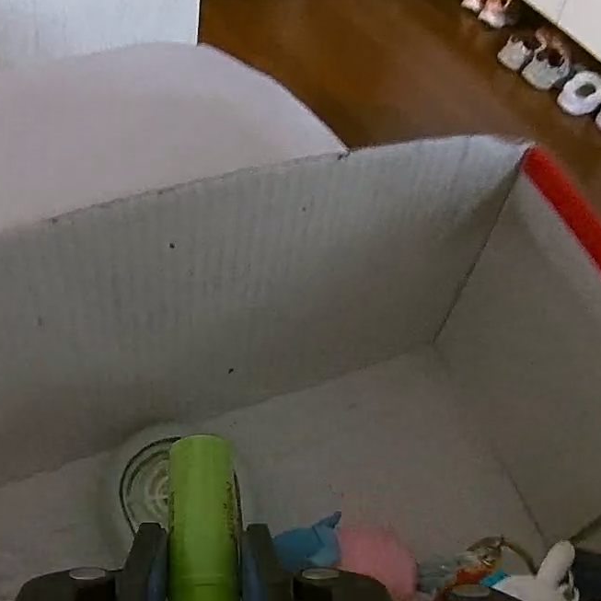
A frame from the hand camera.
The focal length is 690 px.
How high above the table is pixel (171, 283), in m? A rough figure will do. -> approx. 0.08 m
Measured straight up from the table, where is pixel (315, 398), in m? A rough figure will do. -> approx. 0.00 m
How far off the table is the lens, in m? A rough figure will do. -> approx. 0.22 m
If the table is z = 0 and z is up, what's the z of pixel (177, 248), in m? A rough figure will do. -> approx. 0.09 m
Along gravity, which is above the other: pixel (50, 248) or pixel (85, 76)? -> pixel (50, 248)
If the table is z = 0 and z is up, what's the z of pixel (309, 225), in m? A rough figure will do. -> approx. 0.09 m
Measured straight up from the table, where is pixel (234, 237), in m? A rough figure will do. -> approx. 0.09 m
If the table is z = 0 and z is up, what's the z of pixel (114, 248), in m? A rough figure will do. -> approx. 0.09 m
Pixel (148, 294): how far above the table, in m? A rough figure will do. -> approx. 0.07 m
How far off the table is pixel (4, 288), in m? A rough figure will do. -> approx. 0.09 m
